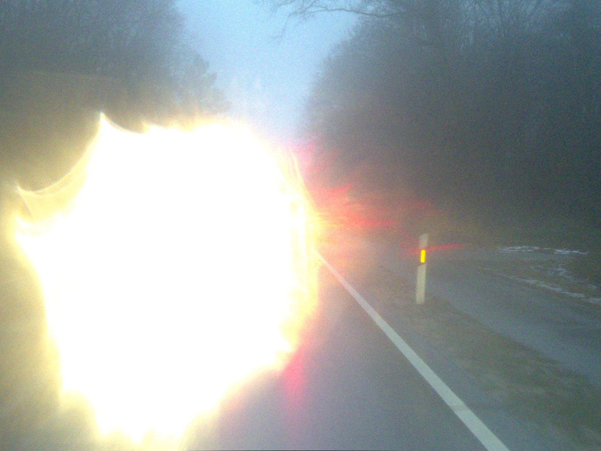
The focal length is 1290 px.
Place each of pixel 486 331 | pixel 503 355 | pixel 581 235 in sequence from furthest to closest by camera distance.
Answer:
pixel 581 235
pixel 486 331
pixel 503 355

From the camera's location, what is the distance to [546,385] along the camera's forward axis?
10.6 m

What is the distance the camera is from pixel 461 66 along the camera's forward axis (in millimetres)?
59197

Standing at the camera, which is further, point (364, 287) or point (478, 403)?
point (364, 287)

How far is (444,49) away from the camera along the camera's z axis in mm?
59497

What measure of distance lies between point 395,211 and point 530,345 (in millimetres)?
5247

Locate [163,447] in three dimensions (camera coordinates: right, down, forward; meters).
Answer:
(-0.86, 1.38, 8.04)

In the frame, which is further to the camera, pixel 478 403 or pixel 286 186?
pixel 286 186

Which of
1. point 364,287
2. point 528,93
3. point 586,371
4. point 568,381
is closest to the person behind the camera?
point 568,381

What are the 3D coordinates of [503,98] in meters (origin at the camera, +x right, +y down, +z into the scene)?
(8.49, -5.26, 53.86)

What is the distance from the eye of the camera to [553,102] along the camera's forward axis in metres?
53.9

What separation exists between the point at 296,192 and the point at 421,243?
4401 mm

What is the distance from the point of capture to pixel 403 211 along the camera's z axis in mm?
19255

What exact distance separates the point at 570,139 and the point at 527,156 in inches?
76.0

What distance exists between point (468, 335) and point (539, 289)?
1098cm

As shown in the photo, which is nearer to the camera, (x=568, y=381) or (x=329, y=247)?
(x=568, y=381)

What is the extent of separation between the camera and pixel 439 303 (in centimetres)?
1921

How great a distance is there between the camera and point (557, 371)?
1203 centimetres

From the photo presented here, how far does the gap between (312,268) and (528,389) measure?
12.4 metres

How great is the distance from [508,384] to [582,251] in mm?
34457

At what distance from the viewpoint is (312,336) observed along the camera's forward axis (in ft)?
75.4

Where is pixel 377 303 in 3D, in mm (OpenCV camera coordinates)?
(1142, 1144, 19110)

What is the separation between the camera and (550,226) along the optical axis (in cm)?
4679
